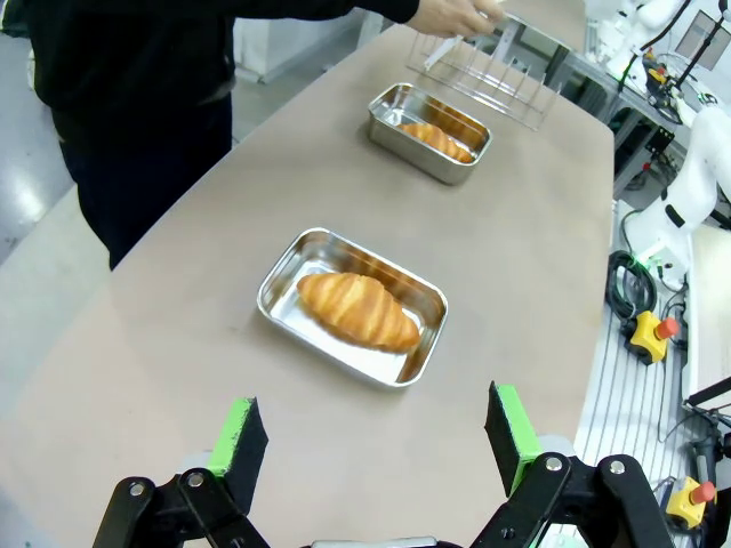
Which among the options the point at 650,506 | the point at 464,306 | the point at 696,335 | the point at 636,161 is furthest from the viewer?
the point at 636,161

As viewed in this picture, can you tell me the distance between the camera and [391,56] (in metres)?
0.784

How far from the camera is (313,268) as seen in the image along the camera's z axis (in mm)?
497

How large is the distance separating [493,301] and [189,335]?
1.245ft

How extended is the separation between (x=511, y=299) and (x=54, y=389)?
57.8 cm

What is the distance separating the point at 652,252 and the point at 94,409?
3.511 feet

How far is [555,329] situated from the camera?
0.532 m

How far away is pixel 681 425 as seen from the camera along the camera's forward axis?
647mm

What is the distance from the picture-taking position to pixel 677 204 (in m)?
0.704

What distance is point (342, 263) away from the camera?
1.588 feet

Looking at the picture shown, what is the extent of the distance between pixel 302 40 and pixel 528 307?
213.8 centimetres

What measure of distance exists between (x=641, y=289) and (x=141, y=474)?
3.123 ft

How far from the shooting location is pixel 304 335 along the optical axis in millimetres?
423

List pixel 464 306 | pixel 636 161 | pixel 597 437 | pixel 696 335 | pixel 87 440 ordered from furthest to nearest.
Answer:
pixel 636 161
pixel 696 335
pixel 597 437
pixel 464 306
pixel 87 440

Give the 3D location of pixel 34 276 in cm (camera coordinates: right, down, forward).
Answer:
(-125.5, -1.4, 122.2)

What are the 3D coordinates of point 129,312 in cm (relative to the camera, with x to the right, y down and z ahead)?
(-26.9, 3.6, 42.0)

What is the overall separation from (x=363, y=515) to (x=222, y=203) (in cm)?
41.2

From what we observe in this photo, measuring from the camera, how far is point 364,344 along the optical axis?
0.451 metres

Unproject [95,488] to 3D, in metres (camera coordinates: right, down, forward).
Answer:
(-0.274, 0.210, 0.320)

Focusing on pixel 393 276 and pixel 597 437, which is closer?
pixel 393 276

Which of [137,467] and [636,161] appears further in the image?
[636,161]

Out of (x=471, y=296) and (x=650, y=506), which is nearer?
(x=650, y=506)

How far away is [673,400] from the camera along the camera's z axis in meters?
0.672
